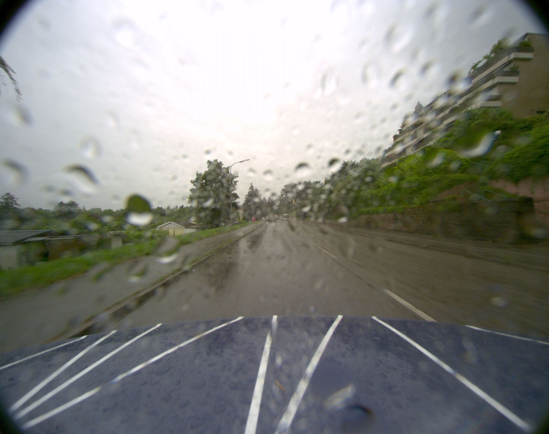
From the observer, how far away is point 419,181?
13.7 metres

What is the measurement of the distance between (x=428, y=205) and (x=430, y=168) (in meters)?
2.88

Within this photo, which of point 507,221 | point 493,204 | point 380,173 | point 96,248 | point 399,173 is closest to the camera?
point 507,221

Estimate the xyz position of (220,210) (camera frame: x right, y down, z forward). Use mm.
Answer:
(-9141, -1435, 31904)

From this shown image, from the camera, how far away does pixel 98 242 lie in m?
13.2

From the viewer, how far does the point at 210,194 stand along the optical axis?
104 feet

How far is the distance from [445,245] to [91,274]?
523 inches

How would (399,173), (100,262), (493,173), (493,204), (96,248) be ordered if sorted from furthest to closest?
1. (399,173)
2. (96,248)
3. (493,173)
4. (493,204)
5. (100,262)

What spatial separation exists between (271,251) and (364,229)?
1403 centimetres

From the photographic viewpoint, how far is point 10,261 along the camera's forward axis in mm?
10061

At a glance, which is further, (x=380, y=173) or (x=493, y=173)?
(x=380, y=173)

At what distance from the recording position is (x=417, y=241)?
10.5m

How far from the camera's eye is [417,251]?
830cm

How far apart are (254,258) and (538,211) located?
1265cm

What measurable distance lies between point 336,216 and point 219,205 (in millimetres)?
19439

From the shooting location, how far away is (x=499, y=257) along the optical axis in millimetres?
5621

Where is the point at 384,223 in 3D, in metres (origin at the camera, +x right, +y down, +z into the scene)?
(9.53, 0.36, 16.82)

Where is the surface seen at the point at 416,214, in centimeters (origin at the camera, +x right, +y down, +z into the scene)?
(959, -30, 1316)

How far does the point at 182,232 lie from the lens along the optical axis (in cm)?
3086

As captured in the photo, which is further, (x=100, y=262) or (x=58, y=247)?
(x=58, y=247)

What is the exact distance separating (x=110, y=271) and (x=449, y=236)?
15.1 meters

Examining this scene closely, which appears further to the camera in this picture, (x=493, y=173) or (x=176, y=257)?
(x=493, y=173)

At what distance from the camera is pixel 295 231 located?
21.4m
